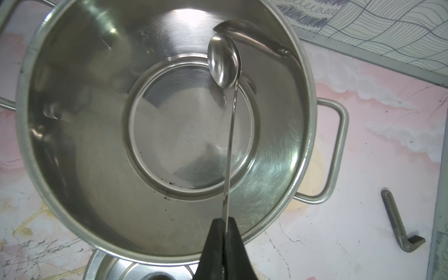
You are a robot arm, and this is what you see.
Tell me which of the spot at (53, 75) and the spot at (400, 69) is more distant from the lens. the spot at (400, 69)
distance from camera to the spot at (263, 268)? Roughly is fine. 0.31 m
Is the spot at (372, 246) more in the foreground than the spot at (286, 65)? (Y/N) N
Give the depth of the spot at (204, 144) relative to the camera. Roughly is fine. 0.31 m
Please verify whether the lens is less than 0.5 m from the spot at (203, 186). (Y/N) Y
